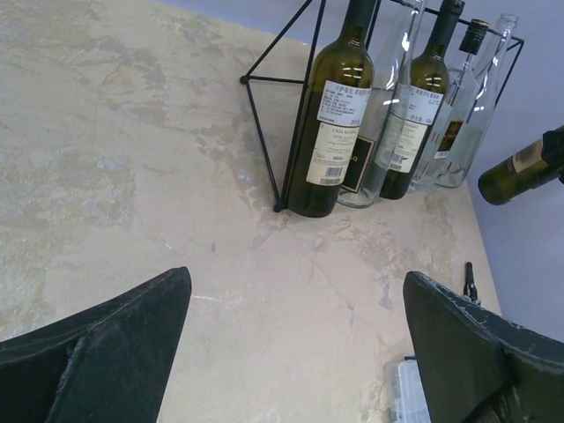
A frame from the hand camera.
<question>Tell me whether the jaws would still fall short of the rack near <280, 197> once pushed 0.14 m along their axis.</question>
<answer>Yep.</answer>
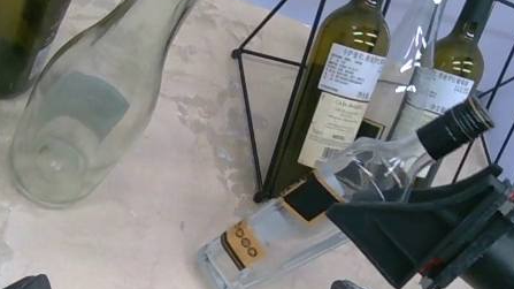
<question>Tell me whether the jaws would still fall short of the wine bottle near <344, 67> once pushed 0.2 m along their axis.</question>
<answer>Yep.</answer>
